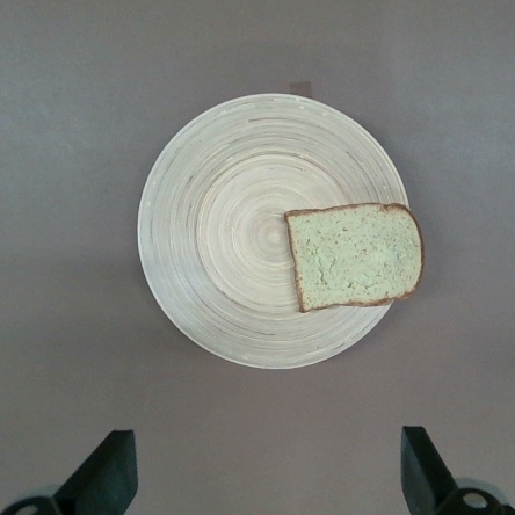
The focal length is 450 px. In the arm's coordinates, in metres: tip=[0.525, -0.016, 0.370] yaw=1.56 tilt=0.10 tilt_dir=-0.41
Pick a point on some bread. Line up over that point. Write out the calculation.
Bread: pixel (356, 253)
Where the gripper would land: (302, 266)
Gap right in the image ~ 0.059 m
Gap up in the image ~ 0.016 m
Image right, in the arm's axes = (cos(yaw), sin(yaw)) = (cos(1.56), sin(1.56)) = (0.011, 1.000)
Image up, in the arm's axes = (-sin(yaw), cos(yaw)) = (-1.000, 0.011)
Move = gap right * image right + gap up * image up = 0.059 * (0.011, 1.000) + 0.016 * (-1.000, 0.011) = (-0.015, 0.059) m
Goal = tip + move = (0.525, -0.016) + (-0.015, 0.059) = (0.510, 0.043) m
Length of the move = sqrt((-0.015)**2 + 0.059**2) = 0.061 m
Lined up already (within 0.02 m)? 0.061 >= 0.02, so no
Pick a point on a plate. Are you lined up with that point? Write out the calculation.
Plate: pixel (261, 157)
Where the gripper would land: (302, 266)
Gap right in the image ~ -0.044 m
Gap up in the image ~ 0.121 m
Image right, in the arm's axes = (cos(yaw), sin(yaw)) = (cos(1.56), sin(1.56)) = (0.011, 1.000)
Image up, in the arm's axes = (-sin(yaw), cos(yaw)) = (-1.000, 0.011)
Move = gap right * image right + gap up * image up = -0.044 * (0.011, 1.000) + 0.121 * (-1.000, 0.011) = (-0.121, -0.043) m
Goal = tip + move = (0.525, -0.016) + (-0.121, -0.043) = (0.404, -0.059) m
Length of the move = sqrt((-0.121)**2 + (-0.043)**2) = 0.128 m
Lined up (within 0.02 m)? 0.128 >= 0.02, so no
